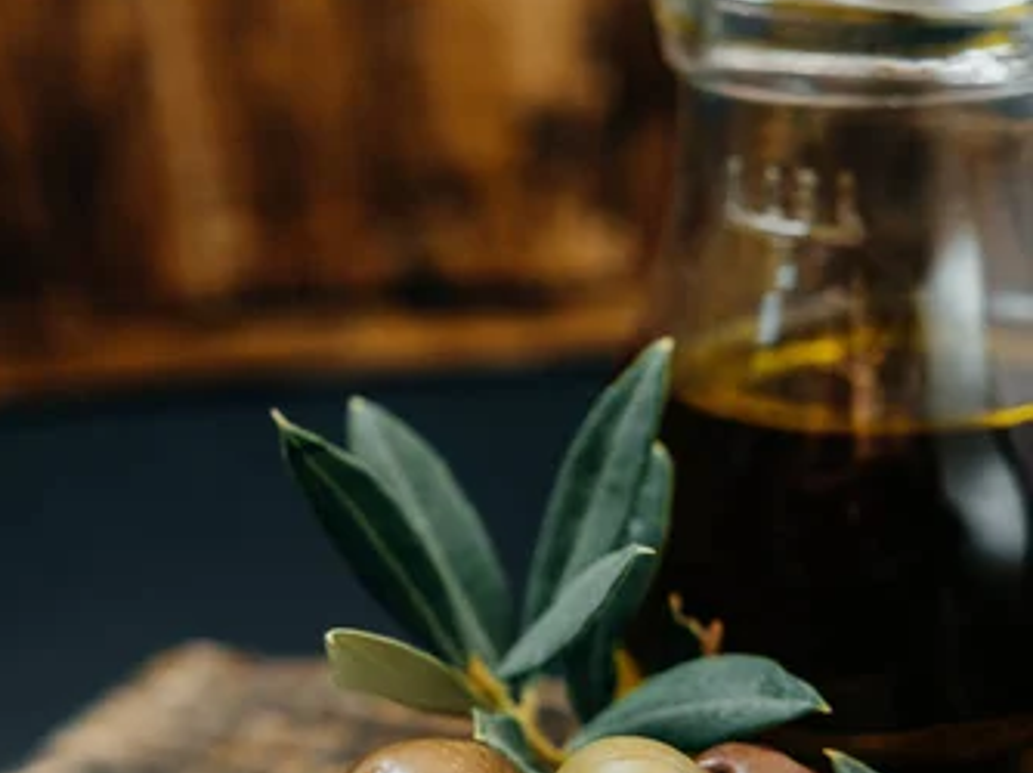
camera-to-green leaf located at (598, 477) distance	42.2 cm
